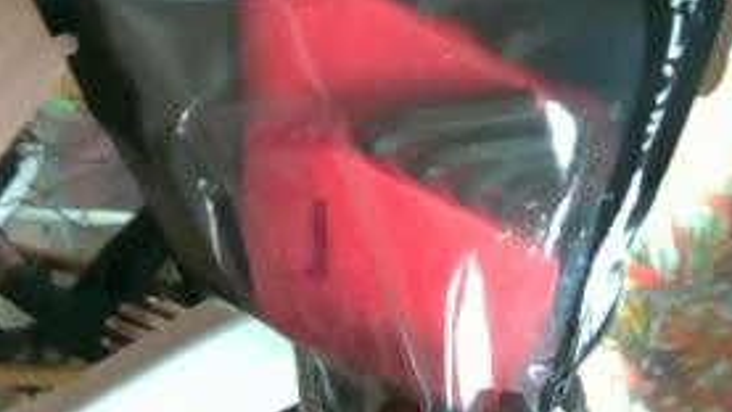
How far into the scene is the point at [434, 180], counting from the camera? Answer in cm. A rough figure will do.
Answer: 10
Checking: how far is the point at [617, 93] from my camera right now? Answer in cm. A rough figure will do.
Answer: 9
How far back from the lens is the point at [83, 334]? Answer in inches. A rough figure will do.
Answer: 71
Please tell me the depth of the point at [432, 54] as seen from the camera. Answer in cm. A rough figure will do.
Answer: 10
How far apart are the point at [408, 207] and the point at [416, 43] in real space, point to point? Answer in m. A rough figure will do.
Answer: 0.02
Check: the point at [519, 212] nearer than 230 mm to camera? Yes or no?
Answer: Yes.
